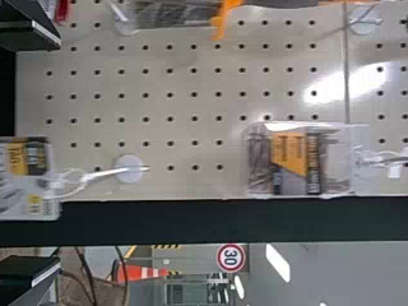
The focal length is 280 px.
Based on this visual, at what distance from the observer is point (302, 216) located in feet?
1.183

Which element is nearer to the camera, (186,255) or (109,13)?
(109,13)

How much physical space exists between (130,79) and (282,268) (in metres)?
3.582

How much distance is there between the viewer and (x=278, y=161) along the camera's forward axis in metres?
0.239

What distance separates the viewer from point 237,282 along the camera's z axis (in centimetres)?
389.0

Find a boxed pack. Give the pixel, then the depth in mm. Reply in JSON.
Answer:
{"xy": [296, 159], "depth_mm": 239}

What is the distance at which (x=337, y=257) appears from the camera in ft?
9.941

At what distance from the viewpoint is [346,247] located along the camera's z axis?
9.892ft

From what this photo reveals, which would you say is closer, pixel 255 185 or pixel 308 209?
pixel 255 185

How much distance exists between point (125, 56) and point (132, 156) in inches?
4.78

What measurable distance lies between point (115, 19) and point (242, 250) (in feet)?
14.128

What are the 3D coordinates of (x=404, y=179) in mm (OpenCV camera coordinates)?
(242, 32, 340)

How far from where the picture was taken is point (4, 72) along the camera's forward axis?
1.104 ft

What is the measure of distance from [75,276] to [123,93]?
1746mm

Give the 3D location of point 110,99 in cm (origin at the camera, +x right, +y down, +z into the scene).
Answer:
(-11.4, -6.4, 33.1)

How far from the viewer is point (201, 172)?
1.092 ft

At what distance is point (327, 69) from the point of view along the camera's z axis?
340mm
